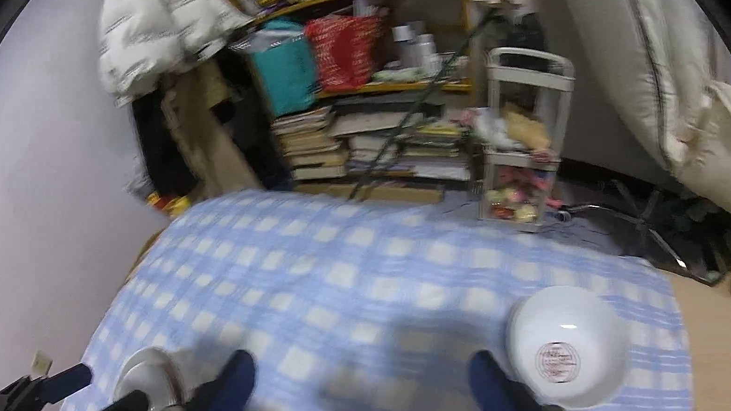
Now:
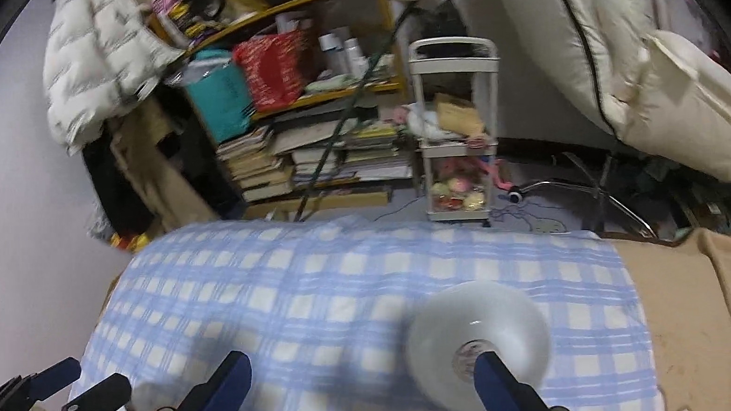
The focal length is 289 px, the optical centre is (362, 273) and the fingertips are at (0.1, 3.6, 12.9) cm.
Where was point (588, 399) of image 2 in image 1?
[640, 408]
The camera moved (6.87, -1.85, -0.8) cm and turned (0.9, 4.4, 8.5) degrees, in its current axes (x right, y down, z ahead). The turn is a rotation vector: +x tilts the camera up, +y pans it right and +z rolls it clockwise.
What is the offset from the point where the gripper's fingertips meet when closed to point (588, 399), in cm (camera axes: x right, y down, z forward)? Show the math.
In image 1: (640, 408)
Lens distortion: too large to triangulate
Depth ≈ 17.6 cm
Right of the camera ≈ 19.7 cm
Down from the camera ≈ 10.9 cm
From the fingertips = (right, down, depth) - fingertips = (19.7, 10.9, 17.6) - (0.1, 3.6, 12.9) = (19.6, 7.3, 4.7) cm
Between the fingers? no
